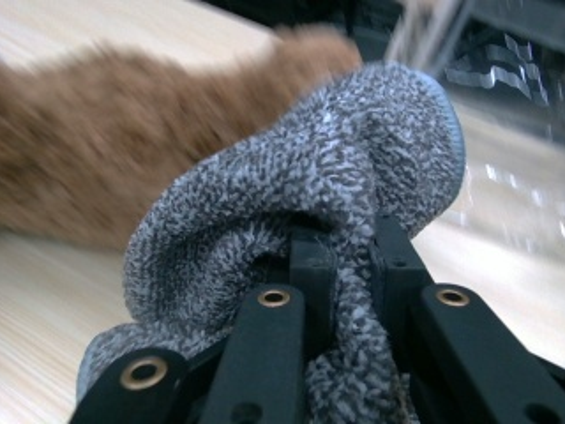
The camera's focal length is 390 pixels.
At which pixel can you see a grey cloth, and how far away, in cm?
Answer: x=322, y=166, 8.9 cm
